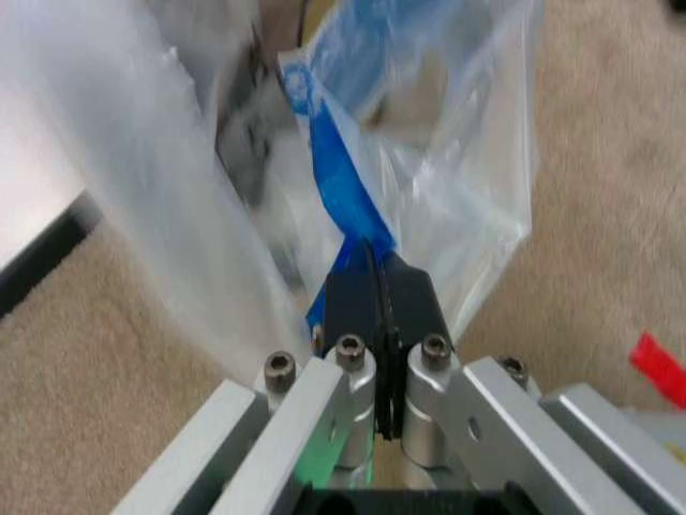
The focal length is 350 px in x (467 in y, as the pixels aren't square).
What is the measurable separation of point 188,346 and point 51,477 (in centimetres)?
20.0

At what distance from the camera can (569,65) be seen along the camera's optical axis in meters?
0.647

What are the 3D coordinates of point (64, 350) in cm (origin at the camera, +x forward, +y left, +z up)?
(49.3, 39.4, -9.8)

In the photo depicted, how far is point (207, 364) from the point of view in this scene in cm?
49.3

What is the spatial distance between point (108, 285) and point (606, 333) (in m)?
0.744

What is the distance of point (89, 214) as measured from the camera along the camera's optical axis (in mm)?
524

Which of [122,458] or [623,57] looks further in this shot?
[623,57]

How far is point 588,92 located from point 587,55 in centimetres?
6.9

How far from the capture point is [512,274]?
1.731ft

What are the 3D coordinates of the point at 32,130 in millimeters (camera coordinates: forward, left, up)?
(414, 369, 115)

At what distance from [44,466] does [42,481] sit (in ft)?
0.043

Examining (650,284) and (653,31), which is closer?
(650,284)

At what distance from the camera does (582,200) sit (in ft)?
1.866

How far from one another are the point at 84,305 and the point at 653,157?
938 mm

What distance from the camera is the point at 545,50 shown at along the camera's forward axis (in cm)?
65.6

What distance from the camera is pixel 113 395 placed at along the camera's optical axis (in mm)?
478

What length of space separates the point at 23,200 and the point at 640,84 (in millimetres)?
994

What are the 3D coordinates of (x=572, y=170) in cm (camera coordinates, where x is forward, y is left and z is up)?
(58.3, -39.1, 11.2)

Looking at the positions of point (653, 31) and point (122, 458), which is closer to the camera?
point (122, 458)

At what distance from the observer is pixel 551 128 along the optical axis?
1.993 feet

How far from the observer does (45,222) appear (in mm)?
481
